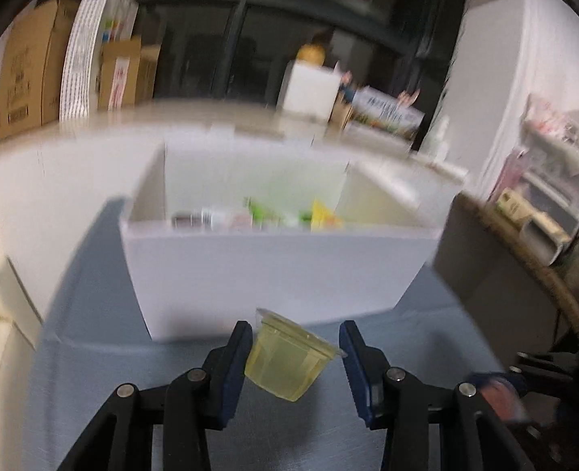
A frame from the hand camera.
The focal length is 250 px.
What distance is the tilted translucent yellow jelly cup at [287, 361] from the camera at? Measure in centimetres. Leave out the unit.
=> 9.4
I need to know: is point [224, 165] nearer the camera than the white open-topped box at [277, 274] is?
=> no
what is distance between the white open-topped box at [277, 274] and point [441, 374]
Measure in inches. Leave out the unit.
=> 8.9
